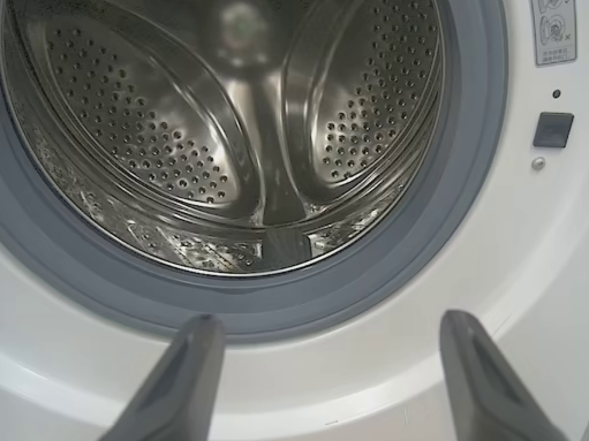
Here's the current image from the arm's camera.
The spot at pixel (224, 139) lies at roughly 733 mm from the camera.
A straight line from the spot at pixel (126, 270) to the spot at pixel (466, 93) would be 268 mm long.
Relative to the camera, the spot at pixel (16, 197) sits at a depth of 367 mm.
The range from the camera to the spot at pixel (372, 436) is 440 mm.
